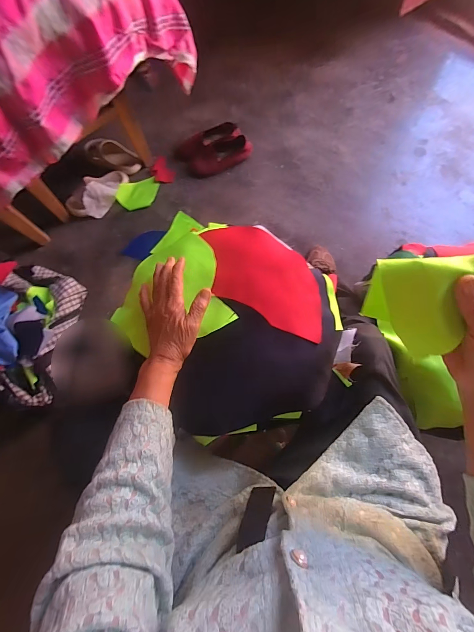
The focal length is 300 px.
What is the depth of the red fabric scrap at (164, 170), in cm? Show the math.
Endpoints: (162, 157), (162, 183)
Real size ≈ 9.8 cm
Apparent size = 183 - 157 = 26 px
Distance = focal length · real size / apparent size = 300 · 9.8 / 26 = 113.1 cm
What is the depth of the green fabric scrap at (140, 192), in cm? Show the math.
Endpoints: (115, 197), (159, 188)
Real size ≈ 16.2 cm
Apparent size = √((159 - 115)² + (197 - 188)²) = 45 px
Distance = focal length · real size / apparent size = 300 · 16.2 / 45 = 108.0 cm
